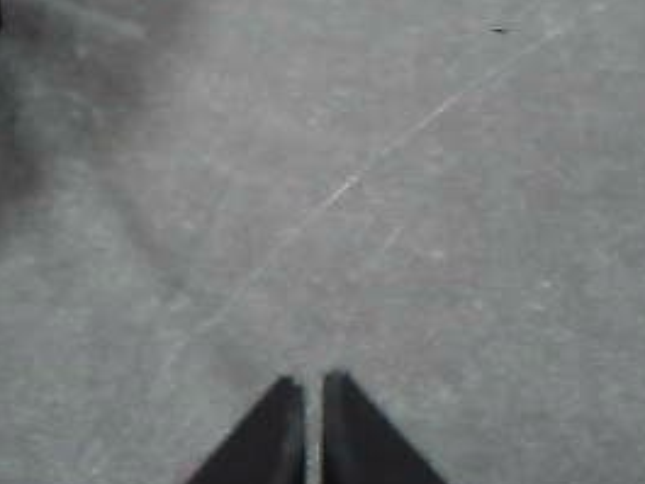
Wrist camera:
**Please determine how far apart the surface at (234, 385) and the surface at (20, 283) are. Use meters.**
Around 0.070 meters.

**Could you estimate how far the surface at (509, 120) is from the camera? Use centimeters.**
Around 38.5 centimeters.

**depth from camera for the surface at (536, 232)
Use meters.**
Around 0.336 meters.

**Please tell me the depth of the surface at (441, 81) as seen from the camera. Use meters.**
Around 0.404 meters.

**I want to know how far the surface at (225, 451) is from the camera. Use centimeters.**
Around 10.3 centimeters.

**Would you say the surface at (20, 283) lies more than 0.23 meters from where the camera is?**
Yes.

